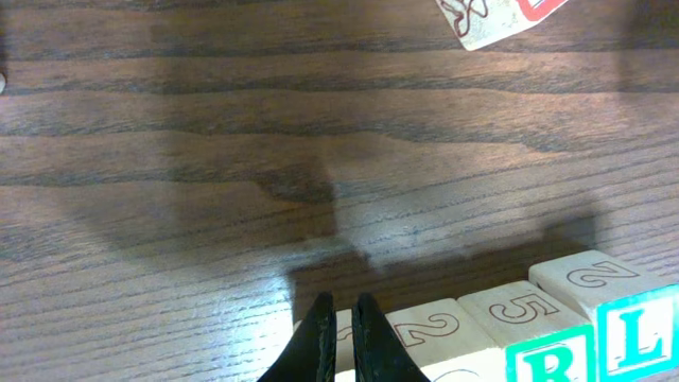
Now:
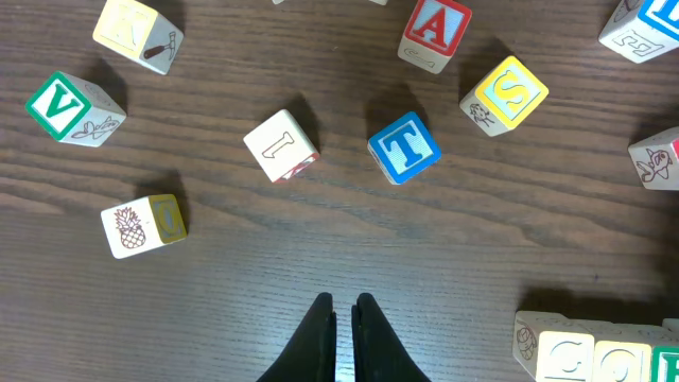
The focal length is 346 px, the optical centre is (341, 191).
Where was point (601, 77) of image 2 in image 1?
out of view
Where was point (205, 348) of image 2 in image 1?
out of view
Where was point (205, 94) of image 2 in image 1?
out of view
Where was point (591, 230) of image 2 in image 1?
[389, 153]
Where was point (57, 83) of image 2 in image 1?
out of view
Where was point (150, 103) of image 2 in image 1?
out of view
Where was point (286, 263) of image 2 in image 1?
out of view
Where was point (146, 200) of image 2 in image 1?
out of view
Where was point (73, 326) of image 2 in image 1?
out of view
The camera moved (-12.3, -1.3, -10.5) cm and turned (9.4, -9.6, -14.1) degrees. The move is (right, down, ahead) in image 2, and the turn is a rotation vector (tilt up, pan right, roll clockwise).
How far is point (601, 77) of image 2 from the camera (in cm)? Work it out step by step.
Same point in image 1: out of view, so can't triangulate
Estimated depth: about 21.2 cm
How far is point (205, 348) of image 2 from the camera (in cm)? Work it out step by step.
Same point in image 1: out of view, so can't triangulate
Estimated depth: about 22.8 cm
